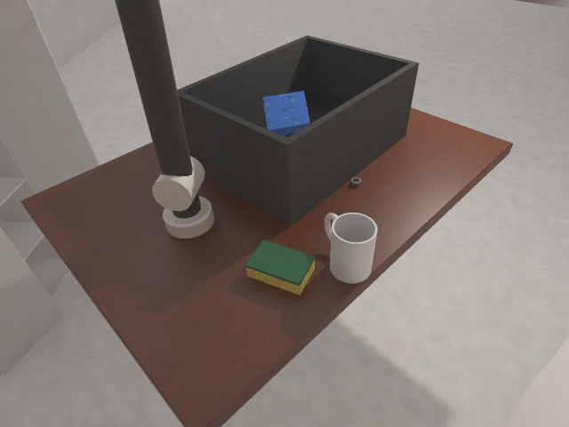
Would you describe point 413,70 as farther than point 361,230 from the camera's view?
Yes

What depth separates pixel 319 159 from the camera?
0.680m

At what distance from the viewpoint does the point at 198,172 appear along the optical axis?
2.171 feet

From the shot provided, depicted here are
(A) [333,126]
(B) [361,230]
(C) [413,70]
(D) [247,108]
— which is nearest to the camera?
(B) [361,230]

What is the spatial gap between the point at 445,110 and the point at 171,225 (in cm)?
238.5

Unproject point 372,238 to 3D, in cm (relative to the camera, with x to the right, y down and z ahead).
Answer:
(12.3, 3.6, 55.3)

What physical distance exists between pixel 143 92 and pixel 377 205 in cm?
44.5

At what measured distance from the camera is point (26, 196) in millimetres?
1485

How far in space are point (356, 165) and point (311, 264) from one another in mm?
280

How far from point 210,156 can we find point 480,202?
1.562 meters

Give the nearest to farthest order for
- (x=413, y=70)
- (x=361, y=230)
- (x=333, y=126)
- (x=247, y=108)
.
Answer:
(x=361, y=230) → (x=333, y=126) → (x=413, y=70) → (x=247, y=108)

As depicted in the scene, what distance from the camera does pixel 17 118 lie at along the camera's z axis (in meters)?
1.287

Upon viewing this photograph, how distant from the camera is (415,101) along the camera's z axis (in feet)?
8.838

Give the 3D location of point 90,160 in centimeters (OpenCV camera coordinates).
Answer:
(-70.7, -19.3, 143.2)

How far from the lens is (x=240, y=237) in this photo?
0.692m

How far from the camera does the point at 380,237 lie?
26.57 inches

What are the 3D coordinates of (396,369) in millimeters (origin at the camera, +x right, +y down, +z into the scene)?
(368, 514, 1296)

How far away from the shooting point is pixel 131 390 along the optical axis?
50.47 inches

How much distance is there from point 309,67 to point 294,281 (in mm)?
627

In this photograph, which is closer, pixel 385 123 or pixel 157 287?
pixel 157 287

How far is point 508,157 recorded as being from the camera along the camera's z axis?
2.156 meters

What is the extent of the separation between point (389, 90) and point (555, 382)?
662 mm

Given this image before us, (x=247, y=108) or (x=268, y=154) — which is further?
(x=247, y=108)
